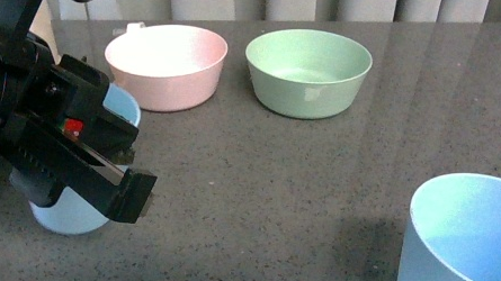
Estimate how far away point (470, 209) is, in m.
0.223
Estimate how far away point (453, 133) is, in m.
0.399
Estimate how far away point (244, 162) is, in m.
0.361
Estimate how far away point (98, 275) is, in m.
0.269
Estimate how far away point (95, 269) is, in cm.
27.4
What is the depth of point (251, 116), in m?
0.420
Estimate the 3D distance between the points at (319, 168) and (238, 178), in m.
0.068
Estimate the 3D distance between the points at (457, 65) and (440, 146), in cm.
18.0
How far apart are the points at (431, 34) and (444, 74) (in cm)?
14.2
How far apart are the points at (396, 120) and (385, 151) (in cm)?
5.4
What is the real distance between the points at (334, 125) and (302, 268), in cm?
17.0
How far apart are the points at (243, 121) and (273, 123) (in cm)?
2.7
